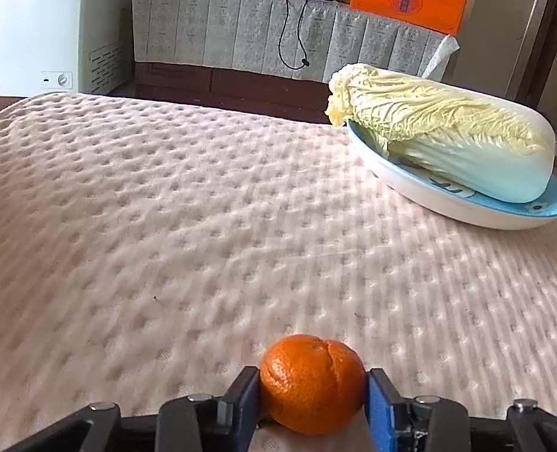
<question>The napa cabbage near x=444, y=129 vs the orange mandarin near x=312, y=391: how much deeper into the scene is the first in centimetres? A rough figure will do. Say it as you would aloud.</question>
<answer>Nineteen centimetres.</answer>
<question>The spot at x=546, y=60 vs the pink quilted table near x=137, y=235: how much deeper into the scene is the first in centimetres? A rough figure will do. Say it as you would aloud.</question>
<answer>Two hundred fifty centimetres.</answer>
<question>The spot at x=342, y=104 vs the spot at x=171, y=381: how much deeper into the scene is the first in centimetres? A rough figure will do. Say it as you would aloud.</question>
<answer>Nineteen centimetres.</answer>
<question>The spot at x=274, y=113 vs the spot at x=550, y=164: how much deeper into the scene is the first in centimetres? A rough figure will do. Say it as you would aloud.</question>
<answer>One hundred thirty-six centimetres.</answer>
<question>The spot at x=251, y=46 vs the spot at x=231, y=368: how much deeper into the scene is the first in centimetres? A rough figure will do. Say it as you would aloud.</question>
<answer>One hundred thirty-seven centimetres.</answer>
